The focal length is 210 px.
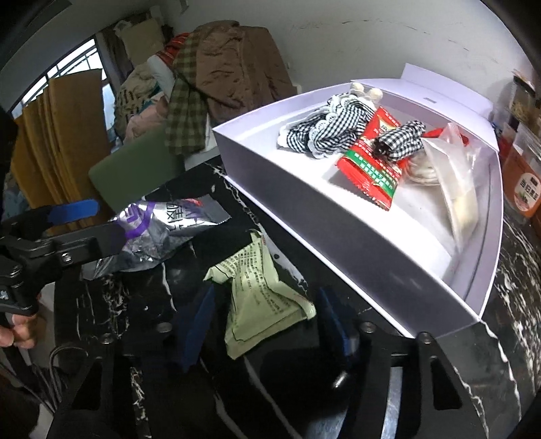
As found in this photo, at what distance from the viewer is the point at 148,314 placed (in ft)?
0.42

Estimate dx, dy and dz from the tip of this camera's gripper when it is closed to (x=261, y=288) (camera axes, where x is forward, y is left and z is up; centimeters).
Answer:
(-1.4, 0.4, 0.4)

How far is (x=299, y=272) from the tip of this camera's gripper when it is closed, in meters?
0.02

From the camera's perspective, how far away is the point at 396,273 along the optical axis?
8.1 cm

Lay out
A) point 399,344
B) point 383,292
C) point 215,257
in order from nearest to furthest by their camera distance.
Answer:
point 399,344, point 383,292, point 215,257

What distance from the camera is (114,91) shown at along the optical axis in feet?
6.43

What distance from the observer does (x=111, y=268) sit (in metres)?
0.12

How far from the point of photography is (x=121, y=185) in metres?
0.77

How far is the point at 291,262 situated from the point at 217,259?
0.06 metres

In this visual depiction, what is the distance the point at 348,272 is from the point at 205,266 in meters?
0.10

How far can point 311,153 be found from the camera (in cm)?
20.6

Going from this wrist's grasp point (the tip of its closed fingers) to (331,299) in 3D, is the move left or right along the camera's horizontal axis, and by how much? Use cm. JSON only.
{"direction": "right", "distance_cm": 3.1}

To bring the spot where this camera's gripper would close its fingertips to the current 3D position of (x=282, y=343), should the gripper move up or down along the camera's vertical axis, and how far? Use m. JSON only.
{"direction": "down", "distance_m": 0.030}

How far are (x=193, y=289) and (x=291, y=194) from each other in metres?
0.09

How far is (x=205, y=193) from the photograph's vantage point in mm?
199

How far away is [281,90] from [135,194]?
78.1cm

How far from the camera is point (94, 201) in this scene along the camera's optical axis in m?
0.15

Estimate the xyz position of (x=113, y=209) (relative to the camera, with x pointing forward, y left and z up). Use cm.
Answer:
(81.8, 75.8, 10.7)

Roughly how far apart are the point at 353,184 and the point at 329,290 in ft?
0.35

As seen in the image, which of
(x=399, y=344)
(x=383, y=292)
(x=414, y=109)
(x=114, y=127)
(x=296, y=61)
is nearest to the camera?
(x=399, y=344)

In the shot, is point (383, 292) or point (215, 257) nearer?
point (383, 292)

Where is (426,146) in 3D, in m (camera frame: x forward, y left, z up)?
(0.099, -0.105, 0.056)

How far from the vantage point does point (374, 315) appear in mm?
110

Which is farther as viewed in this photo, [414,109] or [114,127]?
[114,127]

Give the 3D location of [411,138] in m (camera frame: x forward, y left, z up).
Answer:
(0.141, -0.130, 0.083)

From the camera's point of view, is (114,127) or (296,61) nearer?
(296,61)

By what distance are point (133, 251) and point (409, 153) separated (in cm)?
24.3
